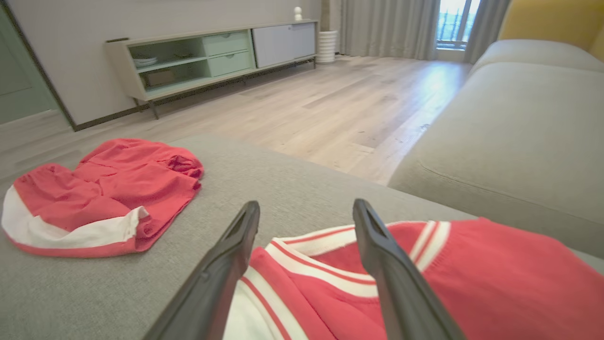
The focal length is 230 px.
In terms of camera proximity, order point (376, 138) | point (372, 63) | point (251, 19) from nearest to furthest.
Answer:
point (376, 138) < point (251, 19) < point (372, 63)

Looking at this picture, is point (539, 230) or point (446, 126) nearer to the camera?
point (539, 230)

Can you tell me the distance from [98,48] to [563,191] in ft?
7.73

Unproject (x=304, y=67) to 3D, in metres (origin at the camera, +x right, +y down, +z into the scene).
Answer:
(0.019, -1.506, 2.866)

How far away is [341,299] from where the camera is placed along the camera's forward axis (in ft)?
0.53

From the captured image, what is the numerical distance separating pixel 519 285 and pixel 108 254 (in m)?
0.33

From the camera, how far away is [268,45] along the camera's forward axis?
2104mm

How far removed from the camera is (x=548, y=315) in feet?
0.37

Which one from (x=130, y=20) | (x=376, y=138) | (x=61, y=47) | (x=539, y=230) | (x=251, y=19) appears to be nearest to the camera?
(x=539, y=230)

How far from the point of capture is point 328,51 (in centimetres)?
285.3

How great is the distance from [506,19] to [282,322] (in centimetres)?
274.5

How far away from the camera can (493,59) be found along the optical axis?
119.4cm

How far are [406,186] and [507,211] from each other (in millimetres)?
160

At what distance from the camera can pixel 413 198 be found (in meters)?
0.29

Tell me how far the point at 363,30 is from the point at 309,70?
1.18 meters

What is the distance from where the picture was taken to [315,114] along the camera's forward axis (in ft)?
5.09

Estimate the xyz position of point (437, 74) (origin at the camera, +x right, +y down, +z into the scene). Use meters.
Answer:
(1.324, -1.125, 2.249)

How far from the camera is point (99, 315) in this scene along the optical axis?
17.7cm

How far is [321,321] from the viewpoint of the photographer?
14.6cm

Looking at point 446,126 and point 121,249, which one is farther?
point 446,126

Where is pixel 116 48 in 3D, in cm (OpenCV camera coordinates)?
(-119.2, -89.8, 142.9)

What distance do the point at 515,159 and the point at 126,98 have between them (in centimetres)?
230.2

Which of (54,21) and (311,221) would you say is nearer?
(311,221)
